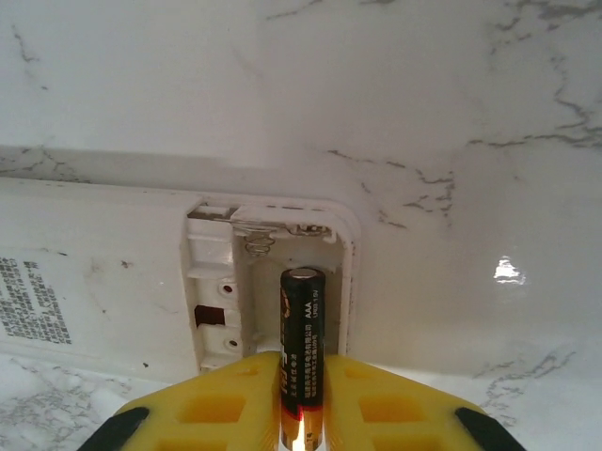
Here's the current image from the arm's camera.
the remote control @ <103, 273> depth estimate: 85 millimeters
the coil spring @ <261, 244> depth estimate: 81 millimeters
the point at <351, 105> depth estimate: 74 millimeters
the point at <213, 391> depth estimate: 71 millimeters
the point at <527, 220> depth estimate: 75 millimeters
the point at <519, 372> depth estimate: 89 millimeters
